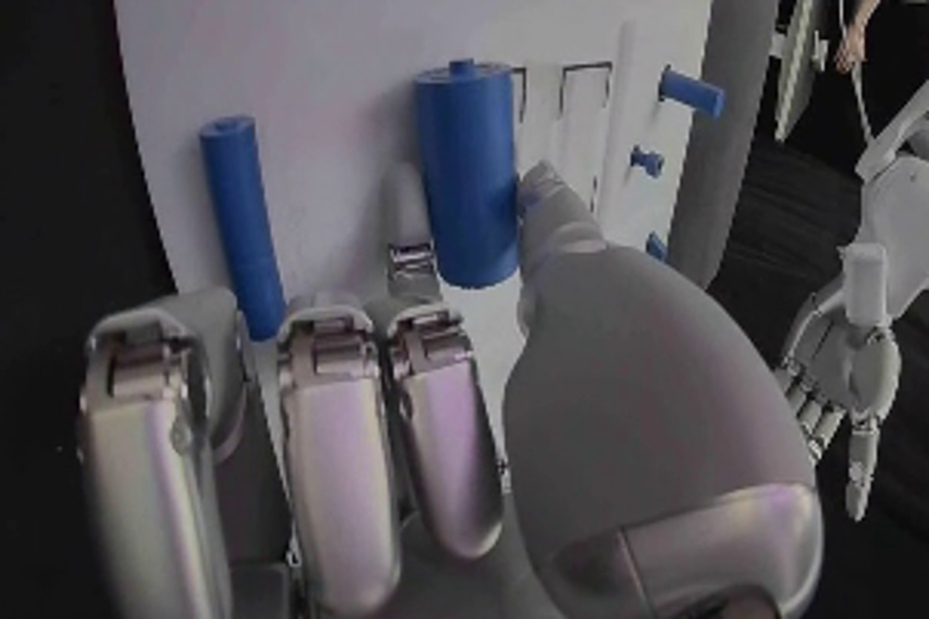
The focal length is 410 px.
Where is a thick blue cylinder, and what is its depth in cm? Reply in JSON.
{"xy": [469, 167], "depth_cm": 12.9}
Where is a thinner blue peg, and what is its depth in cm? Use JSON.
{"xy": [241, 217], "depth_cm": 8.9}
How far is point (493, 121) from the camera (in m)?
0.127
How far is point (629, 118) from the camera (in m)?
0.250
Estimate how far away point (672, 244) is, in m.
0.438
